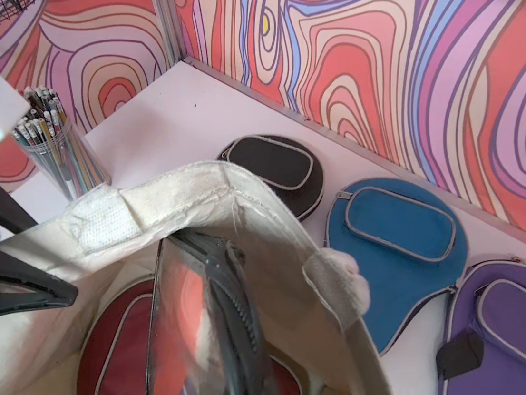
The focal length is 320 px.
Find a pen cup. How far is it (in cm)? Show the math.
Pixel: (62, 163)
Edges: (30, 158), (74, 131)
Size in pixels = sqrt((74 - 30)^2 + (158 - 131)^2) = 52 px
Physical size: about 7.5 cm
Depth = focal length * physical size / size in pixels = 320 * 7.5 / 52 = 46.2 cm
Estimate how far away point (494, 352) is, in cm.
40.3
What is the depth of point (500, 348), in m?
0.405
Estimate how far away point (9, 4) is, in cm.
51.5
